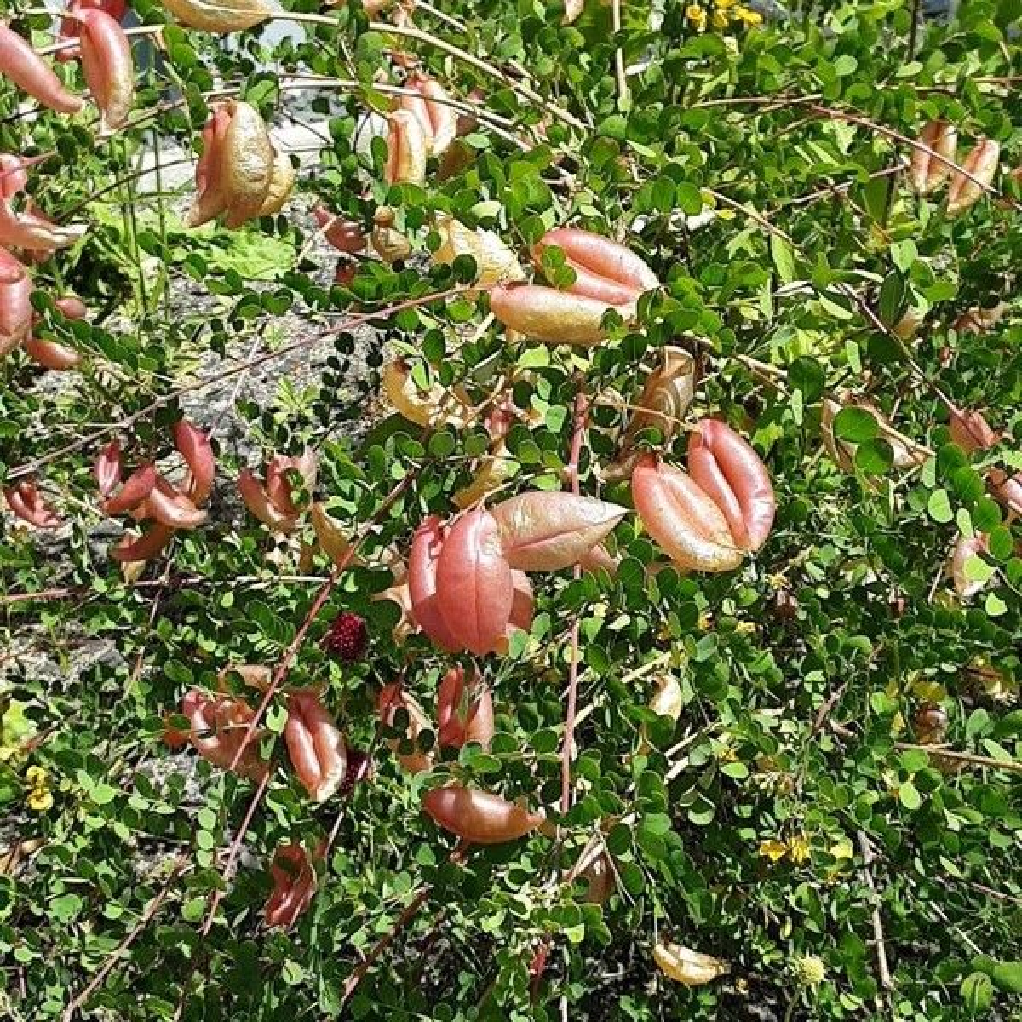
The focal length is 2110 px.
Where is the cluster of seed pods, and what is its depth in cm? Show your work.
Pixel: (498, 564)
Edge pixels: (414, 617), (603, 501)
Span in pixels = sqrt((603 - 414)**2 + (617 - 501)**2) = 222 px
Real span ~ 8.0 cm
Depth = focal length * real span / span in pixels = 2110 * 8.0 / 222 = 76.0 cm
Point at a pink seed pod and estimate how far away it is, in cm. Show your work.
Pixel: (474, 583)
Edge pixels: (470, 511), (479, 654)
Span in pixels = sqrt((479 - 470)**2 + (654 - 511)**2) = 143 px
Real span ~ 5.2 cm
Depth = focal length * real span / span in pixels = 2110 * 5.2 / 143 = 76.7 cm
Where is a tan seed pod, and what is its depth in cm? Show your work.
Pixel: (246, 164)
Edge pixels: (239, 225), (247, 104)
Span in pixels = sqrt((247 - 239)**2 + (225 - 104)**2) = 121 px
Real span ~ 4.8 cm
Depth = focal length * real span / span in pixels = 2110 * 4.8 / 121 = 83.7 cm
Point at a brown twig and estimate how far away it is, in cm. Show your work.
Pixel: (574, 622)
Edge pixels: (564, 809), (581, 387)
Span in pixels = sqrt((581 - 564)**2 + (809 - 387)**2) = 422 px
Real span ~ 17.1 cm
Depth = focal length * real span / span in pixels = 2110 * 17.1 / 422 = 85.5 cm
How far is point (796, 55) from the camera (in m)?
1.030
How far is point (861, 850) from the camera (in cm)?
112.0
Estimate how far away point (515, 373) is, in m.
0.903
